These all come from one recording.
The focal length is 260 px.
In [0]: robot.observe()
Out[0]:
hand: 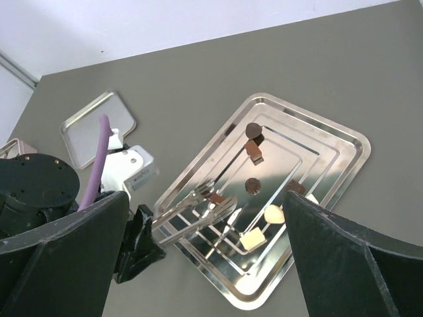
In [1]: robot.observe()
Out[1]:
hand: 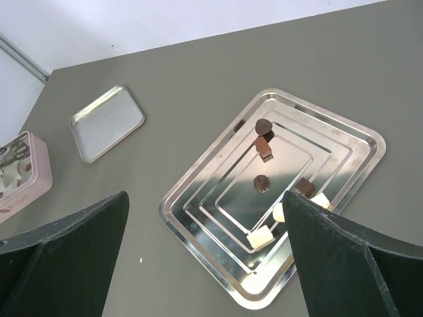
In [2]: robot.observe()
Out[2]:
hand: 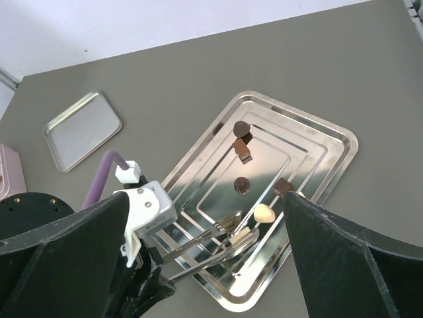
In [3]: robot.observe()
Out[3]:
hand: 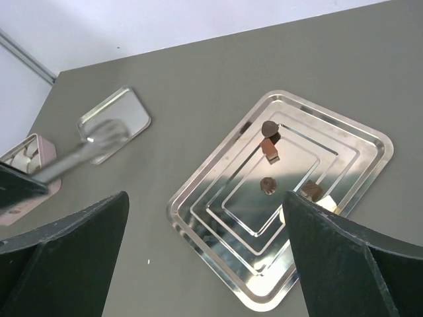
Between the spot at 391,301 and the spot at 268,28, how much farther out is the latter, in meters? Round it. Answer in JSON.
{"result_m": 0.58}
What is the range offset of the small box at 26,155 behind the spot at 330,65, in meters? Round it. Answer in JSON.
{"result_m": 0.17}
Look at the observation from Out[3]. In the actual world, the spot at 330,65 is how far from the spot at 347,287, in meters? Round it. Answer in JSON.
{"result_m": 0.55}
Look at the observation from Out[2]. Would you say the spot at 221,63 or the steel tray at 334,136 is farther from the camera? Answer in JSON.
{"result": "spot at 221,63"}
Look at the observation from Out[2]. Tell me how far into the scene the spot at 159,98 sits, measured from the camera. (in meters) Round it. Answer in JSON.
{"result_m": 0.63}
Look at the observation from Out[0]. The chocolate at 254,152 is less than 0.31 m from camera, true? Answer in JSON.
{"result": false}
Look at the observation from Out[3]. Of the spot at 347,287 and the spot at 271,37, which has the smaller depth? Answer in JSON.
{"result": "spot at 347,287"}
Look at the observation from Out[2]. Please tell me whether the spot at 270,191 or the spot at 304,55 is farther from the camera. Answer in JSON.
{"result": "spot at 304,55"}
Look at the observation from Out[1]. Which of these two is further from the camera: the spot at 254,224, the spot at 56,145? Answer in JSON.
{"result": "spot at 56,145"}
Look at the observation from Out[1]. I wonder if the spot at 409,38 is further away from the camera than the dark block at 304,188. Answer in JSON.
{"result": true}
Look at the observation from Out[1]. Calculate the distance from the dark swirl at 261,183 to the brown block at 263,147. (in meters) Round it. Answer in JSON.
{"result_m": 0.07}
